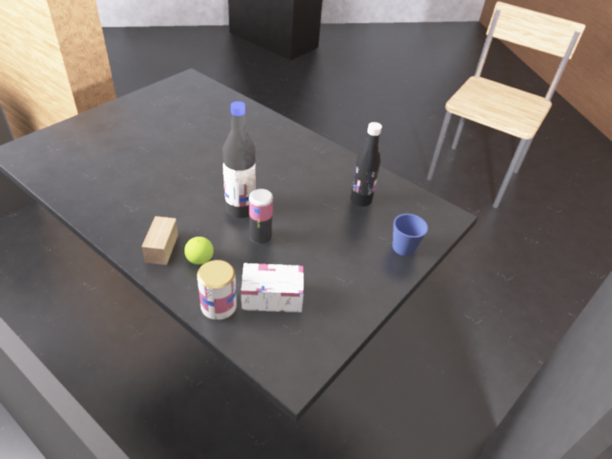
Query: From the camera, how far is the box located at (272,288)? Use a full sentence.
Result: The box located at (272,288) lies at roughly 1.046 m from the camera.
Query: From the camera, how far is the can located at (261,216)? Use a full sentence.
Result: The can located at (261,216) lies at roughly 1.158 m from the camera.
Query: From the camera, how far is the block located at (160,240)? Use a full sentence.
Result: The block located at (160,240) lies at roughly 1.139 m from the camera.
